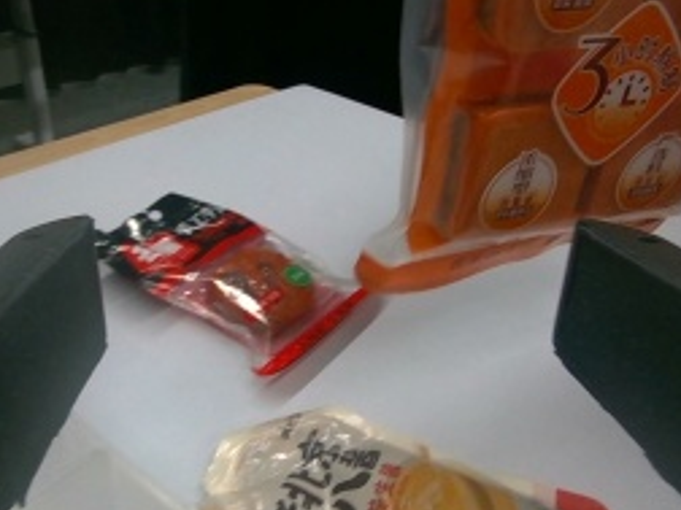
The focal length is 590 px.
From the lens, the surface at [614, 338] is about 0.091 m away.
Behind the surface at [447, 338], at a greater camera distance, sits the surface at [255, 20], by 1.156 m.
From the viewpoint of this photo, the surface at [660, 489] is 0.280 m away.
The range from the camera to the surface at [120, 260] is 0.329 m.
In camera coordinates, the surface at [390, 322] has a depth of 0.355 m.
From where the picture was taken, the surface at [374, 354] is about 0.329 m away.
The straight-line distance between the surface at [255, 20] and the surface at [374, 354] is 1.371 m.
